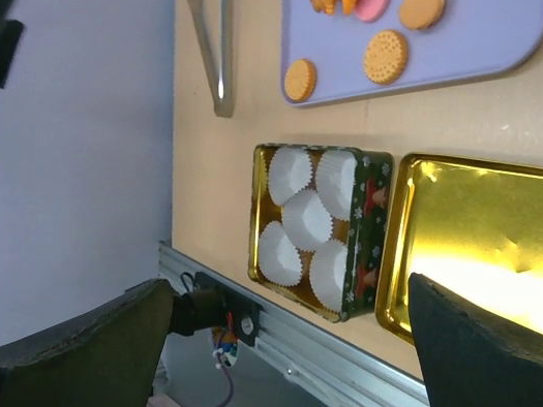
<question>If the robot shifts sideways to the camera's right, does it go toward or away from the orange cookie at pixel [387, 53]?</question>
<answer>toward</answer>
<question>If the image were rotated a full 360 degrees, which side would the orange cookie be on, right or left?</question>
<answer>right</answer>
